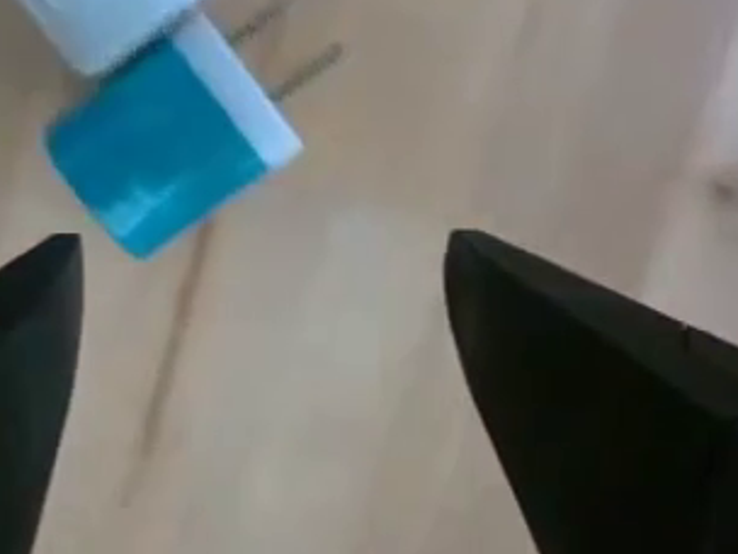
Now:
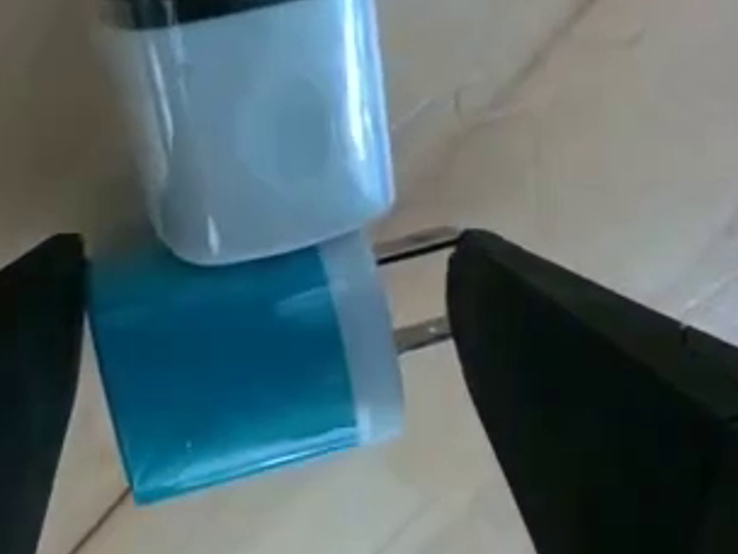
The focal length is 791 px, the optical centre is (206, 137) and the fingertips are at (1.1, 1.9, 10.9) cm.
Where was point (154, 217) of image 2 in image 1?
[58, 57]
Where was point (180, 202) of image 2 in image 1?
[66, 35]
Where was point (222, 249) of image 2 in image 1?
[103, 58]
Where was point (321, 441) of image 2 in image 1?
[238, 174]
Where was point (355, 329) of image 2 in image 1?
[224, 90]
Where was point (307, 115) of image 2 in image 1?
out of view
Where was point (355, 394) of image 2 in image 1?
[247, 136]
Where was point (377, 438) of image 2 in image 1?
[283, 161]
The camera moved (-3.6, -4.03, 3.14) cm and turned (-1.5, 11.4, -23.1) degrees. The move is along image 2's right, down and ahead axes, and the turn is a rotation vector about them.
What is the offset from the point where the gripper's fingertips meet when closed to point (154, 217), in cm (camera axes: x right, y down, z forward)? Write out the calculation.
Same point in image 1: (58, 57)
Lens distortion: small
Without the rotation = (58, 57) rotated by (1.5, -11.4, 23.1) degrees = (-59, -56)
Parallax in y = -56 - 217 = -273 px
Pixels from centre = -56 - 137 = -193 px
Depth = (focal length * move down - pixels from centre * move ahead) / parallax = (791 * (-4.03) - (-193) * 3.14) / (-273) = (-3187.73 - (-606.02)) / (-273) = -2581.71 / (-273) = 9.5 cm
Right of the camera = (x - centre x) * depth / focal length = (154 - 206) * 9.5 / 791 = -0.6 cm
Down from the camera = (y - centre y) * depth / focal length = (217 - 137) * 9.5 / 791 = 1.0 cm
Offset = (right, down, depth) - fingertips = (-0.6, 1.0, 9.5) - (1.1, 1.9, 10.9) = (-1.7, -0.9, -1.4) cm
Between the fingers? maybe
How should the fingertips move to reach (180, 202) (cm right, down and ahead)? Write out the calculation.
Same point in image 1: (66, 35)
Lens distortion: small
Without the rotation = (66, 35) rotated by (1.5, -11.4, 23.1) degrees = (-41, -73)
Parallax in y = -73 - 202 = -275 px
Pixels from centre = -73 - 137 = -210 px
Depth = (focal length * move down - pixels from centre * move ahead) / parallax = (791 * (-4.03) - (-210) * 3.14) / (-275) = (-3187.73 - (-659.4)) / (-275) = -2528.33 / (-275) = 9.2 cm
Right of the camera = (x - centre x) * depth / focal length = (180 - 206) * 9.2 / 791 = -0.3 cm
Down from the camera = (y - centre y) * depth / focal length = (202 - 137) * 9.2 / 791 = 0.8 cm
Offset = (right, down, depth) - fingertips = (-0.3, 0.8, 9.2) - (1.1, 1.9, 10.9) = (-1.4, -1.1, -1.7) cm
Between the fingers? maybe
